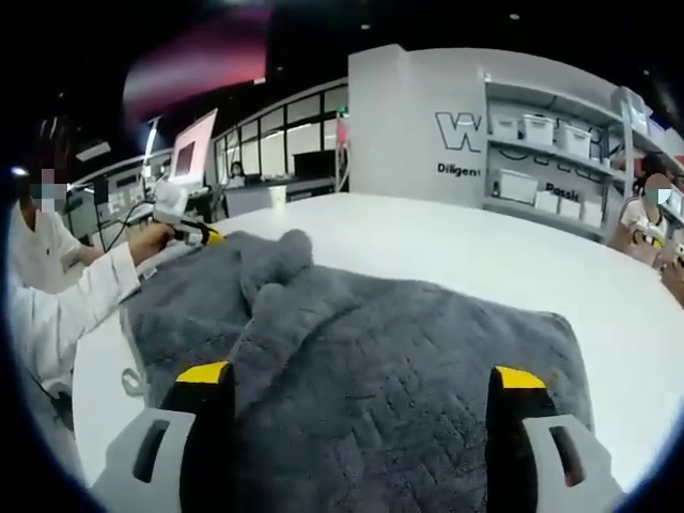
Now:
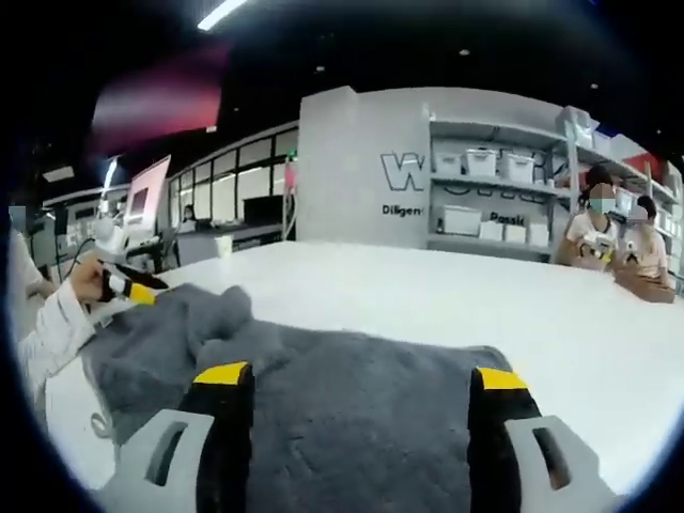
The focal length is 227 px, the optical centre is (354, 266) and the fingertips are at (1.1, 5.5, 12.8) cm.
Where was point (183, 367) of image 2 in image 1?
[235, 313]
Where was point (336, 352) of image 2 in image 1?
[407, 302]
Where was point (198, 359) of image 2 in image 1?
[254, 305]
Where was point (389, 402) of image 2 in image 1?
[463, 360]
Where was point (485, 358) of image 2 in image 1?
[555, 327]
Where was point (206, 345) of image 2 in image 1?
[263, 290]
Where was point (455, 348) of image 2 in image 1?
[526, 311]
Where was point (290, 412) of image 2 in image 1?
[359, 362]
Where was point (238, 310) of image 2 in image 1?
[298, 255]
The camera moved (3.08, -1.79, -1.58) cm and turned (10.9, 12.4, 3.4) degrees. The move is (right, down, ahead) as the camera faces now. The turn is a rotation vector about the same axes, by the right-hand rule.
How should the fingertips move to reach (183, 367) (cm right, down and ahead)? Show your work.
Match in image 1: (235, 313)
Lens distortion: too large to triangulate
Estimated depth: about 18.7 cm
Right of the camera: about -19.8 cm
Down from the camera: about 11.7 cm
From the fingertips = (right, down, depth) - fingertips = (-19.8, 11.7, 18.7) - (1.1, 5.5, 12.8) = (-20.9, 6.2, 5.9) cm
Is that point where the fingertips would close? no
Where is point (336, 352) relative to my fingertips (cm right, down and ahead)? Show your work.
Match in image 1: (407, 302)
Lens distortion: too large to triangulate
Estimated depth: about 25.7 cm
Right of the camera: about -2.2 cm
Down from the camera: about 10.3 cm
From the fingertips = (right, down, depth) - fingertips = (-2.2, 10.3, 25.7) - (1.1, 5.5, 12.8) = (-3.3, 4.8, 12.9) cm
Is that point where the fingertips would close? no
